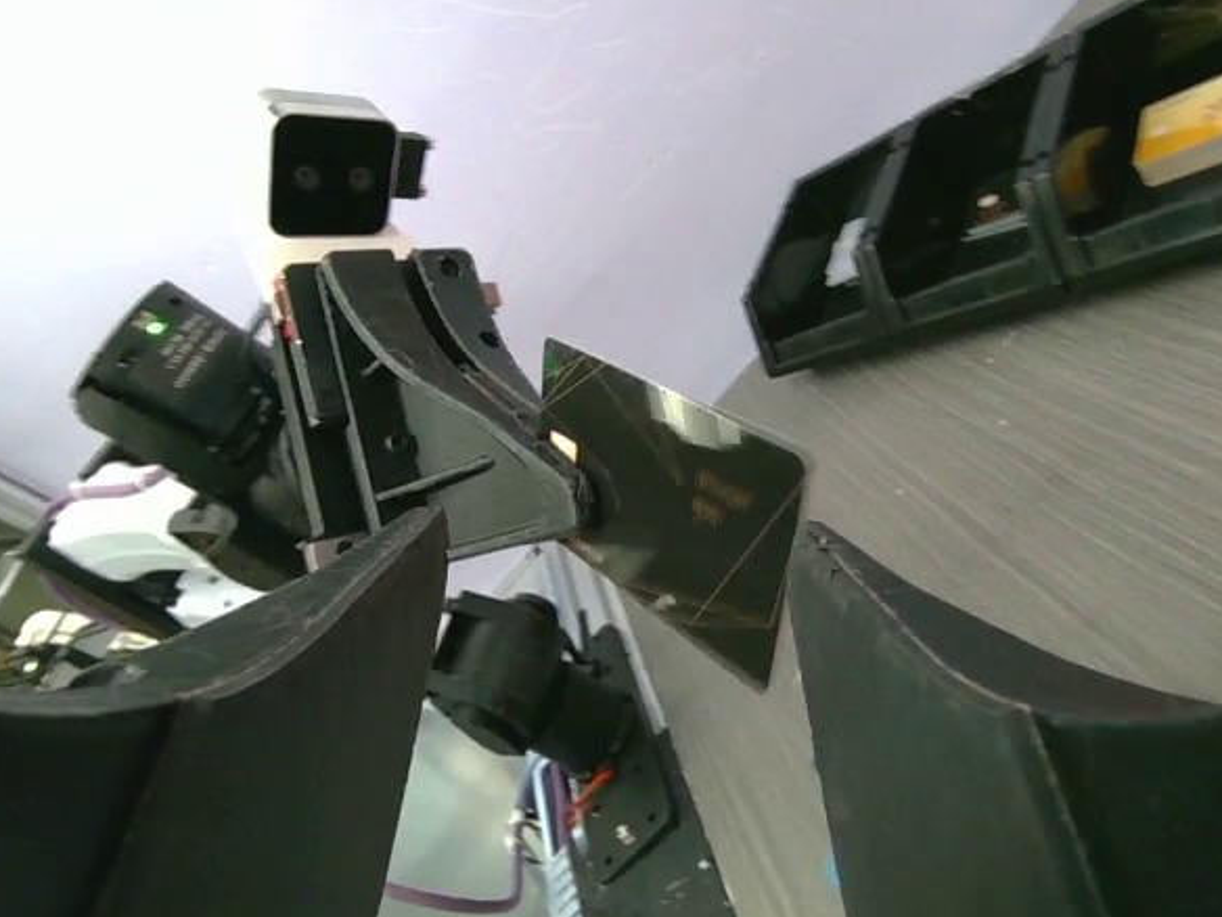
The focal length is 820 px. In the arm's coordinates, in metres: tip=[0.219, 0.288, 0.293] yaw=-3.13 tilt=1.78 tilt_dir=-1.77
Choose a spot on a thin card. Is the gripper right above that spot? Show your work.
Thin card: pixel (693, 528)
Where the gripper would land: (755, 641)
Offset right in the picture ≈ 0.000 m
Offset up in the picture ≈ 0.021 m
Picture right, in the arm's axes = (cos(yaw), sin(yaw)) = (cos(-3.13), sin(-3.13)) = (-1.000, -0.012)
Picture up, in the arm's axes = (-sin(yaw), cos(yaw)) = (0.012, -1.000)
Move = offset right · picture right + offset up · picture up = 0.000 · (-1.000, -0.012) + 0.021 · (0.012, -1.000) = (0.000, -0.021) m
New position = tip + move = (0.219, 0.288) + (0.000, -0.021) = (0.219, 0.267) m
Length of the move = √(0.000² + (-0.021)²) = 0.021 m
Lined up (within 0.02 m)? 0.021 ≥ 0.02, so no
